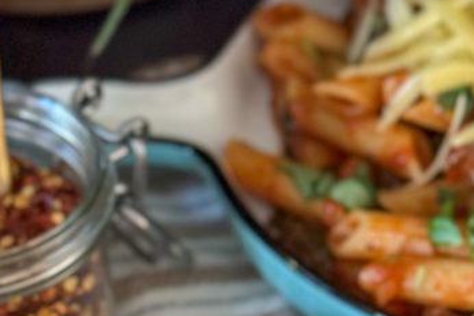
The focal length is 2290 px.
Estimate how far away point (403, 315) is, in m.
0.60
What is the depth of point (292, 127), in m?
0.66
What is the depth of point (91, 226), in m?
0.59
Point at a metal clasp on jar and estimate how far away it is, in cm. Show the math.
Pixel: (132, 182)
Edges: (89, 80), (162, 259)
Apparent size = sqrt((162 - 89)^2 + (259 - 80)^2) = 193 px
True size: about 5.5 cm
Distance from the camera = focal length * true size / apparent size = 2290 * 5.5 / 193 = 65.3 cm
